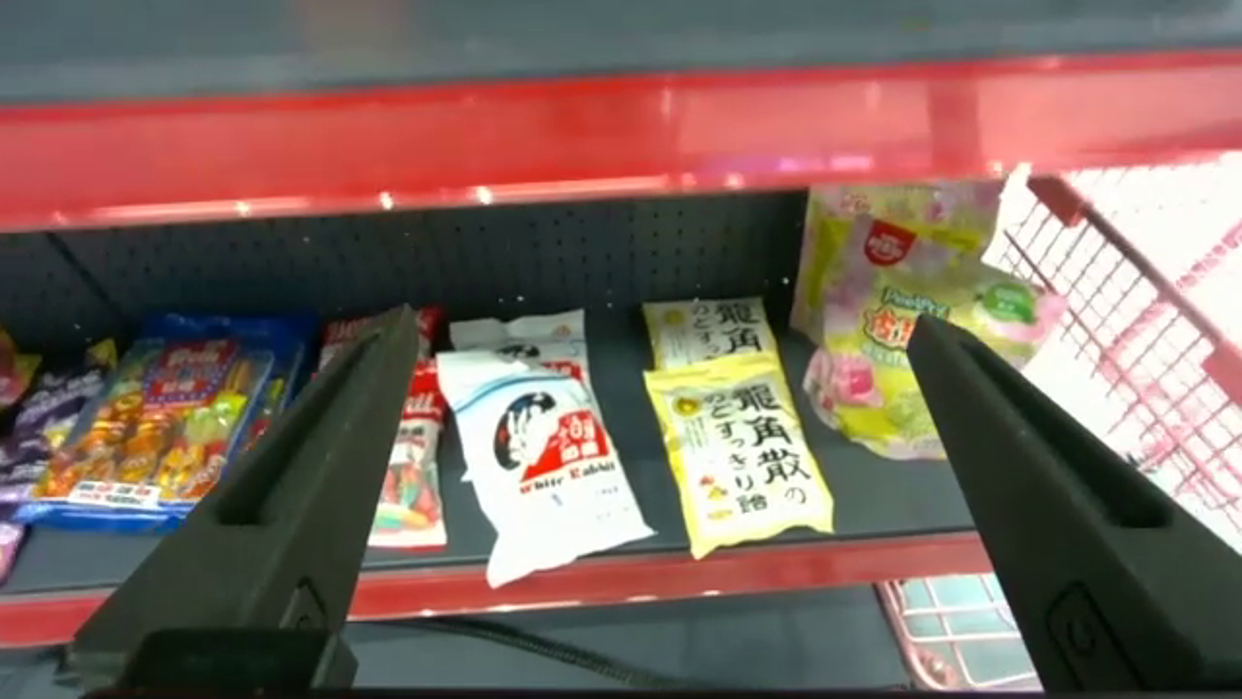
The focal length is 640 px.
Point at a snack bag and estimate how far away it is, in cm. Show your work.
Location: (744, 465)
Edge pixels: (673, 470), (802, 435)
Size in pixels = sqrt((802 - 673)^2 + (470 - 435)^2) = 134 px
True size: about 11.7 cm
Depth = focal length * true size / size in pixels = 640 * 11.7 / 134 = 55.9 cm
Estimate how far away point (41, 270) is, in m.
0.592
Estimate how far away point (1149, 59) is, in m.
0.228
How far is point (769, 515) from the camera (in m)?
0.502
